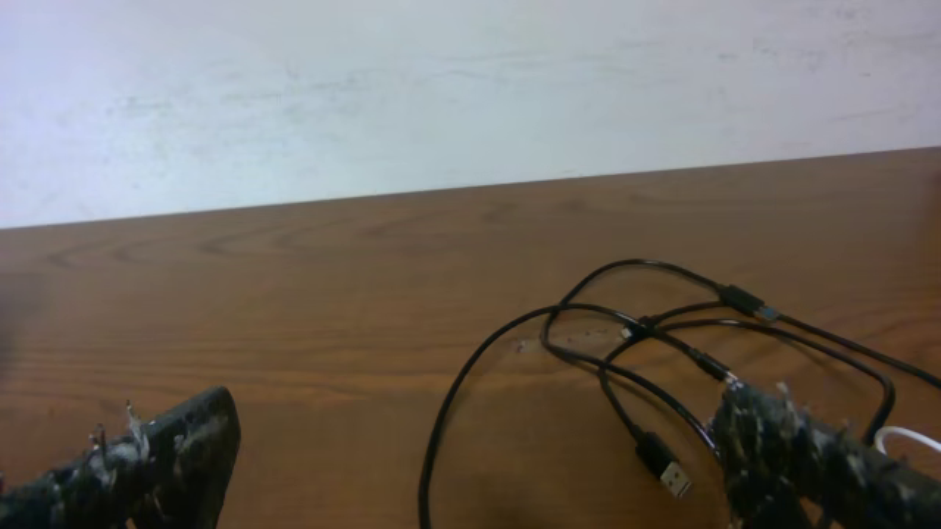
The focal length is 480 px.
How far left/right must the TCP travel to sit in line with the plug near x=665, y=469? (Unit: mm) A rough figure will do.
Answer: Right: 104 mm
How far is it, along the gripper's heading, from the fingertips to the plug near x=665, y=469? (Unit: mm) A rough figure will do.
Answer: 110 mm
